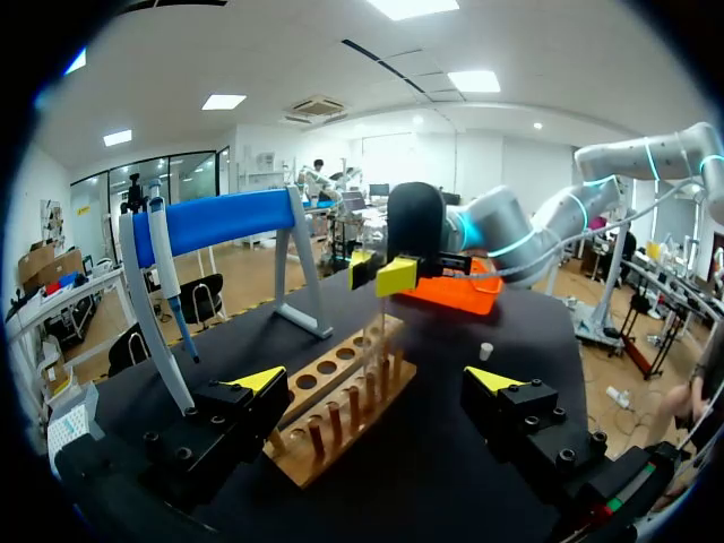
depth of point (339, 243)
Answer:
Approximately 2.72 m.
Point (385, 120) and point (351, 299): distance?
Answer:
approx 4.82 m
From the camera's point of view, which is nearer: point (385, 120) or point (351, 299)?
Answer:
Point (351, 299), I think.
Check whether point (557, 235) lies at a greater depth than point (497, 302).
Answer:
No
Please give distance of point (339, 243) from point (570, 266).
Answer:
Close to 4.25 m.
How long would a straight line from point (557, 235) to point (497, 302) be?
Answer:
0.28 m
